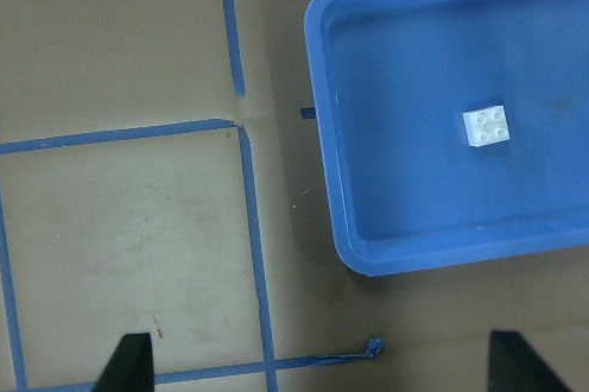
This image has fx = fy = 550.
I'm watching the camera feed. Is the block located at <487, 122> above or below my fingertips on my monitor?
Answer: Above
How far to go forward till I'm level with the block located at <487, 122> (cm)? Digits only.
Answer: 35
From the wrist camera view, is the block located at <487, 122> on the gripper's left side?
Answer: Nope
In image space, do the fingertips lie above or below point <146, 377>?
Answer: Above
